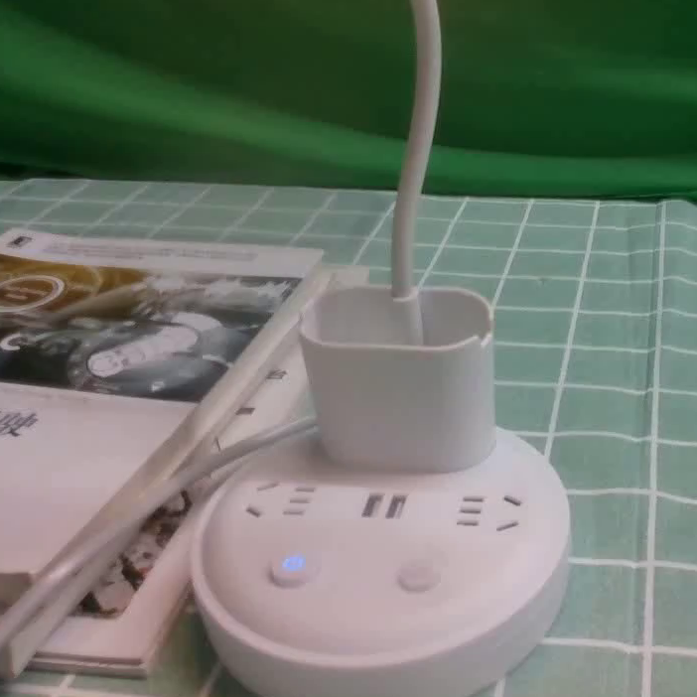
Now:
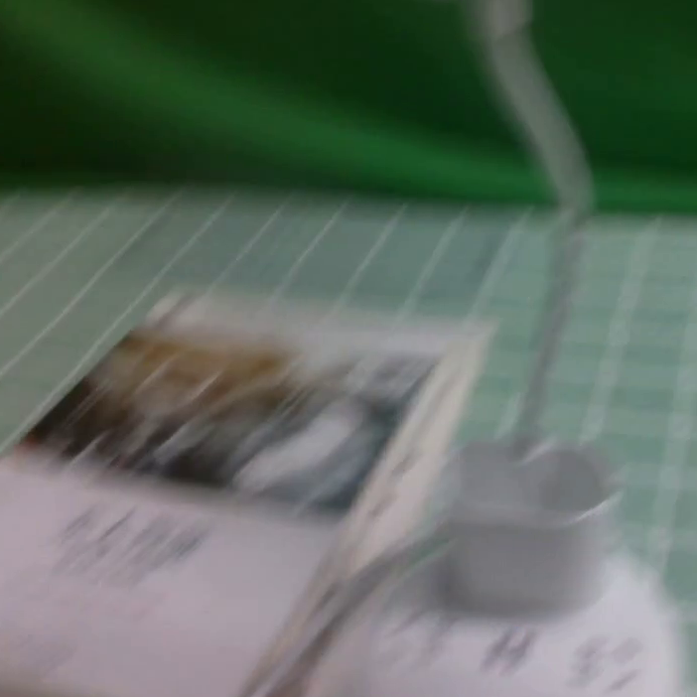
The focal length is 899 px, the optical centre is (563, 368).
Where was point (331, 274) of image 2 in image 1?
[199, 232]
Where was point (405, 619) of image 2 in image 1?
[268, 482]
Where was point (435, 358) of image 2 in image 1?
[301, 278]
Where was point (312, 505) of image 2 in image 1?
[161, 394]
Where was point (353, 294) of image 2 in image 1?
[223, 247]
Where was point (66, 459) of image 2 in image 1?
out of view
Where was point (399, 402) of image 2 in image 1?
[262, 310]
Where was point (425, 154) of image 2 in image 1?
[304, 126]
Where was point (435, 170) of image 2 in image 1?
[314, 141]
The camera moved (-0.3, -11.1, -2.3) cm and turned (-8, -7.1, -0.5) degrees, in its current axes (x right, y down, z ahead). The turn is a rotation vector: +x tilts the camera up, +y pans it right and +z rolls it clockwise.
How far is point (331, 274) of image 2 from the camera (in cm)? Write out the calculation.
Same point in image 1: (199, 232)
Lens distortion: small
With the camera's turn undone = (199, 232) rotated by (8, 7.1, 0.5) degrees = (316, 106)
Parallax in y = 106 - 274 = -168 px
Pixels from centre = 106 - 368 = -262 px
Depth = (focal length · move down - pixels from centre · move ahead) / parallax = (899 · (-11.1) - (-262) · (-2.3)) / (-168) = (-9978.9 - 602.6) / (-168) = -10581.5 / (-168) = 63.0 cm
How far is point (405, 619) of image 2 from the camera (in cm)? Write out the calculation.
Same point in image 1: (268, 482)
Lens distortion: small
With the camera's turn undone = (268, 482) rotated by (8, 7.1, 0.5) degrees = (389, 352)
Parallax in y = 352 - 619 = -267 px
Pixels from centre = 352 - 368 = -16 px
Depth = (focal length · move down - pixels from centre · move ahead) / parallax = (899 · (-11.1) - (-16) · (-2.3)) / (-267) = (-9978.9 - 36.8) / (-267) = -10015.7 / (-267) = 37.5 cm
